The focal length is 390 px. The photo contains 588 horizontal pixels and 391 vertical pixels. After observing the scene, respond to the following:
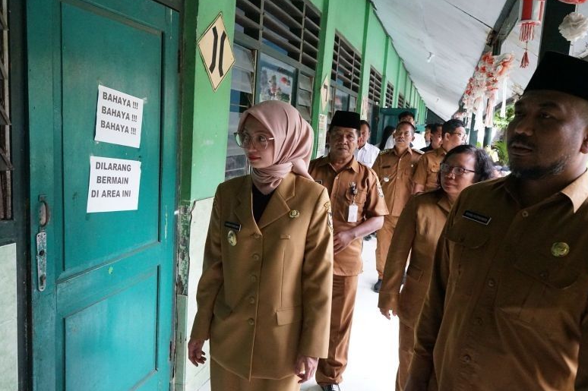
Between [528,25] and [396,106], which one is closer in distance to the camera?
[528,25]

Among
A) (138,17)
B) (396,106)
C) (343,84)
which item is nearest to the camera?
(138,17)

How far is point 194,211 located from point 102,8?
1.18 metres

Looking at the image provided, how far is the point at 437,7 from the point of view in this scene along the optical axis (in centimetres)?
488

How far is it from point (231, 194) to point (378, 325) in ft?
9.00

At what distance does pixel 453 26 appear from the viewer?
540 centimetres

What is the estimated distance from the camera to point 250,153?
1554 millimetres

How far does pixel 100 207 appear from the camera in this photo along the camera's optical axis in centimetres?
174

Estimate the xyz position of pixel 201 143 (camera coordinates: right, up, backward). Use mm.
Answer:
(-570, 323, -2396)

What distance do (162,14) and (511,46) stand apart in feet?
15.3

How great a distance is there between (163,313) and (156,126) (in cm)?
110

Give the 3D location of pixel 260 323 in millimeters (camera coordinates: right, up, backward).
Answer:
(-132, -500, -1519)

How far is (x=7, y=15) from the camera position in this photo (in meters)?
1.27

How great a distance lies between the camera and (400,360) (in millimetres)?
2227

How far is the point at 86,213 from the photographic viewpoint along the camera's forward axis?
1.66 metres

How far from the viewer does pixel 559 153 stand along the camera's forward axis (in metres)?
1.06

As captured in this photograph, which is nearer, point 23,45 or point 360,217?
point 23,45

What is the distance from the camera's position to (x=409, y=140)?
15.1 ft

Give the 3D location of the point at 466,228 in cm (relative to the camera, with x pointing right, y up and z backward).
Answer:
(55, -10, -123)

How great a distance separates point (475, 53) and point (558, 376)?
6.38 metres

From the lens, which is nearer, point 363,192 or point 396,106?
point 363,192

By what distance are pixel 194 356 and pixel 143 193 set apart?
86 cm

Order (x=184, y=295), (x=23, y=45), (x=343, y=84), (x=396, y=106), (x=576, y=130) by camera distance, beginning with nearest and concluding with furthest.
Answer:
(x=576, y=130) < (x=23, y=45) < (x=184, y=295) < (x=343, y=84) < (x=396, y=106)
